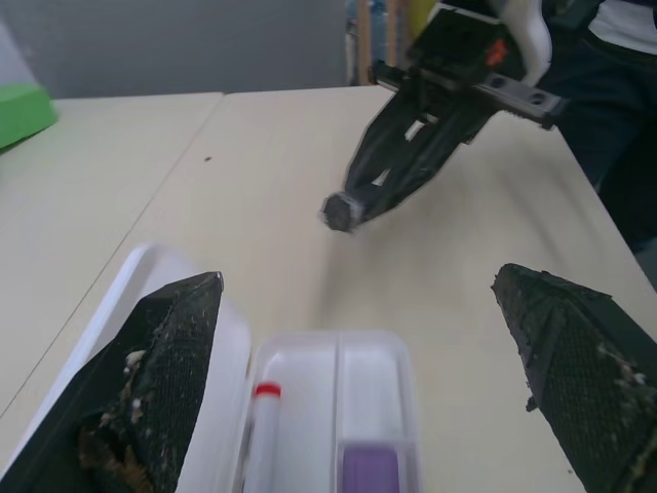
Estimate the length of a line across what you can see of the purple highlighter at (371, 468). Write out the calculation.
True size ≈ 2.6 cm
Endpoints: (342, 468), (397, 468)
Size in the image = 397 − 342 = 55 px
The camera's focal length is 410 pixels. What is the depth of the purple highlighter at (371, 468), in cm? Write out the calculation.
Depth = focal length × true size ÷ size in the image = 410 × 2.6 ÷ 55 = 19.4 cm
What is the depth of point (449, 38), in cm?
19.1
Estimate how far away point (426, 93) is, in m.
0.20
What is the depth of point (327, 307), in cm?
27.9
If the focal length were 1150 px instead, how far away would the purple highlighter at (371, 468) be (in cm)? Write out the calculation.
Depth = focal length × true size ÷ size in the image = 1150 × 2.6 ÷ 55 = 54.4 cm
